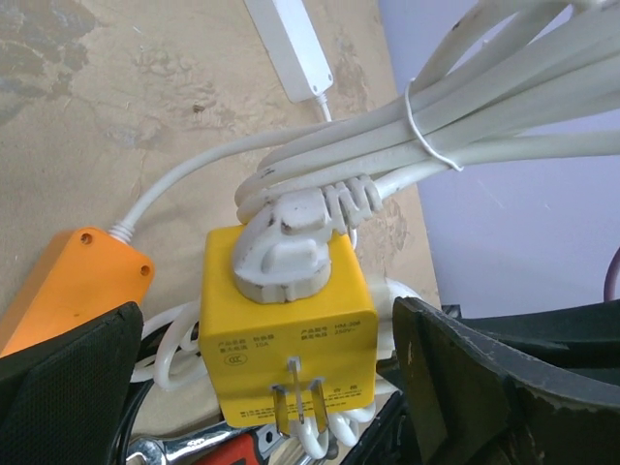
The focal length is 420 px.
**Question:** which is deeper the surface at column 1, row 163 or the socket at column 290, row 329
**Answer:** surface at column 1, row 163

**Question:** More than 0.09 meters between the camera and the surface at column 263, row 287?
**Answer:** Yes.

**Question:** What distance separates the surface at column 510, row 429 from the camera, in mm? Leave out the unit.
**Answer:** 73

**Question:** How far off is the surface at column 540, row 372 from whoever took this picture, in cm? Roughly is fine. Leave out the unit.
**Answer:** 9

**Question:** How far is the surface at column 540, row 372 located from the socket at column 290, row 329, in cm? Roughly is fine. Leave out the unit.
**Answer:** 7

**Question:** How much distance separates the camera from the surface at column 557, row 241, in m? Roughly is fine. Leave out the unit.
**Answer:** 0.65

